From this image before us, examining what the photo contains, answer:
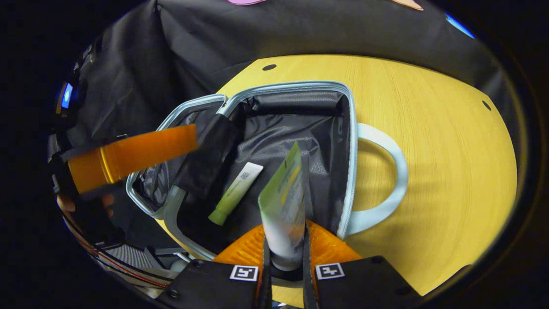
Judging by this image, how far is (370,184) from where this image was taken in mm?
191

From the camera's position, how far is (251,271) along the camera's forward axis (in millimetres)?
60

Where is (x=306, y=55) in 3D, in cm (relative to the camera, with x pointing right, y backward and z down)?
(11.6, -50.1, -44.2)

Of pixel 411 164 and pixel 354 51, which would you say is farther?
pixel 354 51

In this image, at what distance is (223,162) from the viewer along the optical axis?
26.4 cm

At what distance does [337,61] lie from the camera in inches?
16.52

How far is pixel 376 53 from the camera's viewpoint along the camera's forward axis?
14.56 inches

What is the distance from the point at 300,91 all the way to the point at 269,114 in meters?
0.092

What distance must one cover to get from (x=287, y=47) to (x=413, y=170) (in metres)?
0.627

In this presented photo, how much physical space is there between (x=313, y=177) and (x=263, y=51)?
631 mm

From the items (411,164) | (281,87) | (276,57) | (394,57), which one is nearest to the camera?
(411,164)

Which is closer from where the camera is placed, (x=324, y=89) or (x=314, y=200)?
(x=314, y=200)

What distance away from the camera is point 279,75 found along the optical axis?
44.4cm

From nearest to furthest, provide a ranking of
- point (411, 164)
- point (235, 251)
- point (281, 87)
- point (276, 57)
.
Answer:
point (235, 251) → point (411, 164) → point (281, 87) → point (276, 57)

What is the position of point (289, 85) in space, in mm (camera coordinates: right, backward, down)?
(25, -260, -139)

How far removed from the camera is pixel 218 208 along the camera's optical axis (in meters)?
0.227

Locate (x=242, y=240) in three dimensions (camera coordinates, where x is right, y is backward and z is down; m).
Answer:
(-0.025, -0.103, 0.073)

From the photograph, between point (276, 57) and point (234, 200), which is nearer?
point (234, 200)

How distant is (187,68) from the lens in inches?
24.83

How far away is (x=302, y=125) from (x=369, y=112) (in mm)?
144

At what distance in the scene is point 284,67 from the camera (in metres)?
0.470

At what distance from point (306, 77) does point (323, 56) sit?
0.621ft

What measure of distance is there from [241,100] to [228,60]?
0.516 m
